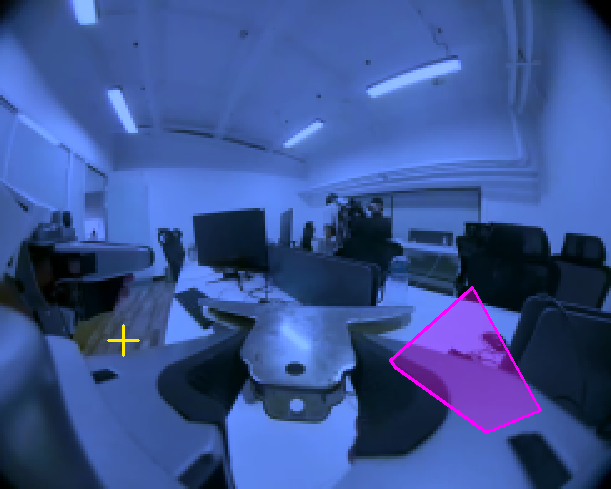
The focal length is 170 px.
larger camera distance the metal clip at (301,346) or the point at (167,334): point at (167,334)
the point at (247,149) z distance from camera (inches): 160.1
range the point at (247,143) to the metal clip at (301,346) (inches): 201.6
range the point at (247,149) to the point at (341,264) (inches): 187.3
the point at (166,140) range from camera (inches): 111.7
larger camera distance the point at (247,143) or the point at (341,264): point at (247,143)
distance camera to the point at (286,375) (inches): 2.3
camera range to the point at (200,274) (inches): 46.4
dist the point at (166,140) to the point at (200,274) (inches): 156.0
